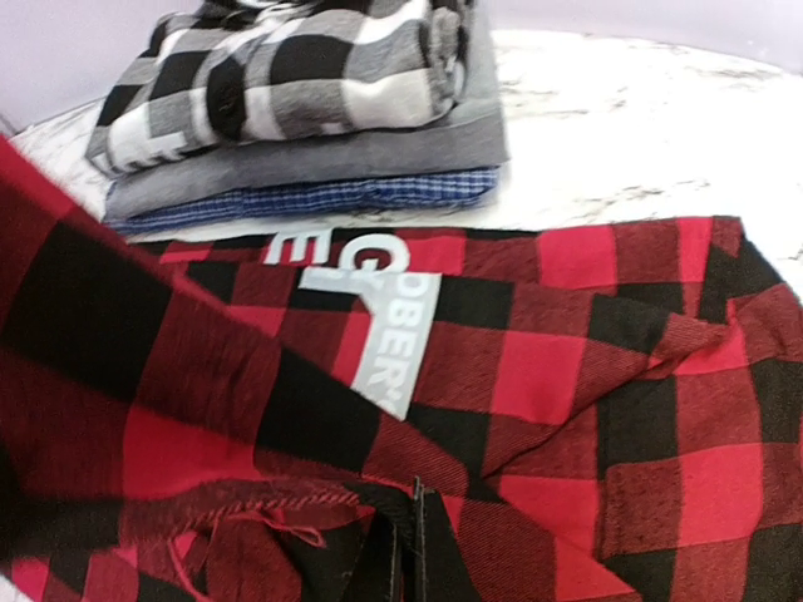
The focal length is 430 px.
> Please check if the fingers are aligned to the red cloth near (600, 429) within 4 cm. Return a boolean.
false
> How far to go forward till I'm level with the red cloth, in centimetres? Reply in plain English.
Roughly 5.9 cm ahead of the tips.
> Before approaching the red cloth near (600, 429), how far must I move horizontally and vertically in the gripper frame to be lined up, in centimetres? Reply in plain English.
Move the gripper 8.7 cm to the right and 3.3 cm down.
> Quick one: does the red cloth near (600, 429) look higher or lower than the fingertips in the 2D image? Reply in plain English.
The red cloth near (600, 429) is higher in the 2D image.
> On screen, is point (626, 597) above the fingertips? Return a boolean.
False.
